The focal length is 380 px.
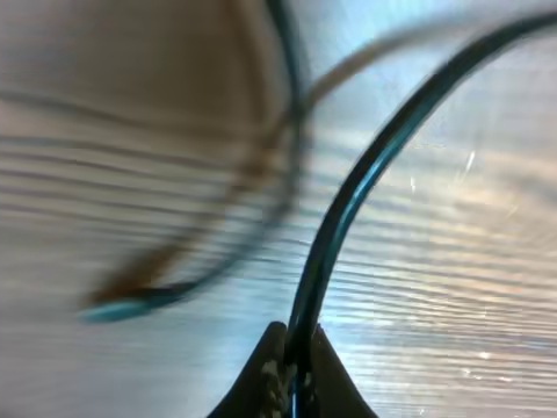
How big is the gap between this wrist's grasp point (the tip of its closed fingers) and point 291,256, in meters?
0.042

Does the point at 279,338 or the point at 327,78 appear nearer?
the point at 279,338

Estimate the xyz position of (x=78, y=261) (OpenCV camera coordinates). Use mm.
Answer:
(-68, 18, 132)

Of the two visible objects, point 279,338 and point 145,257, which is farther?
point 145,257

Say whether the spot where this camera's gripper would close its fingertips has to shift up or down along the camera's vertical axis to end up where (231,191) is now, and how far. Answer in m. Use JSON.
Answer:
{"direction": "up", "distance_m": 0.040}

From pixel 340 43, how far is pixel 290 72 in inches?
0.63

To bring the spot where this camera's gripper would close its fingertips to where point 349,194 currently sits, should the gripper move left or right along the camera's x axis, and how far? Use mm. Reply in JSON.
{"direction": "right", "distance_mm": 19}

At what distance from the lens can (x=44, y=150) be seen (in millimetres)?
116

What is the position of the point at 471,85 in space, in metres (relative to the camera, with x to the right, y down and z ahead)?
(0.058, -0.037, 0.110)

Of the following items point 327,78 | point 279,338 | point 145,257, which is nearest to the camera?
point 279,338

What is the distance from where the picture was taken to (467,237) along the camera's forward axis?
0.131 m

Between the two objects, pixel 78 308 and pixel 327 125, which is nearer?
pixel 327 125

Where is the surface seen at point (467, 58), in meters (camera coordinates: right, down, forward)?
(0.055, -0.044, 0.107)

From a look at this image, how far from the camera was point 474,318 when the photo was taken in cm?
14.6

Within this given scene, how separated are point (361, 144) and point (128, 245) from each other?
3.31 inches

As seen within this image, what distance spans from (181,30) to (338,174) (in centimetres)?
6.1

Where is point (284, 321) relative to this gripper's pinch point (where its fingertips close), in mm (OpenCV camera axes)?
(-2, 9, 49)

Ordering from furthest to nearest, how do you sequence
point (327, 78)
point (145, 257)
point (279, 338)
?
point (145, 257)
point (327, 78)
point (279, 338)

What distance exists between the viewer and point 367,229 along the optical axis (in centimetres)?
12.9

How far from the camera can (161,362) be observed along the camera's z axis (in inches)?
5.96

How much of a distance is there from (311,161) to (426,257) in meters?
0.056

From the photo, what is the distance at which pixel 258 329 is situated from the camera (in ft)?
0.477

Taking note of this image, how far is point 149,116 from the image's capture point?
0.113 meters

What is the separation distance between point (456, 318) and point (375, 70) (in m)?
0.102

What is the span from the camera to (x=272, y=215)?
0.126 meters

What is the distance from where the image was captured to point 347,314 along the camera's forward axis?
0.471 ft
